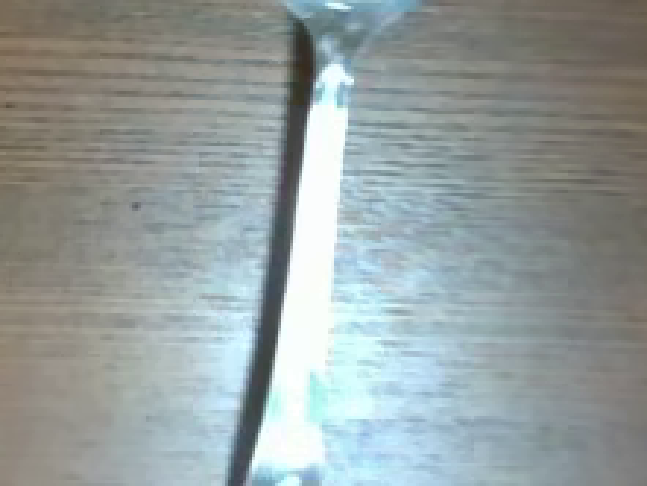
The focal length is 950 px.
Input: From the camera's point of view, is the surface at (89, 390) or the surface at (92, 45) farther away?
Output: The surface at (89, 390).
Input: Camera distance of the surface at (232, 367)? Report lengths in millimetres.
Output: Around 185 millimeters.
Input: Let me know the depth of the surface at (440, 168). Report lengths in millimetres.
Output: Around 167 millimeters.
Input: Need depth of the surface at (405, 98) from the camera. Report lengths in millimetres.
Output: Around 158 millimeters.
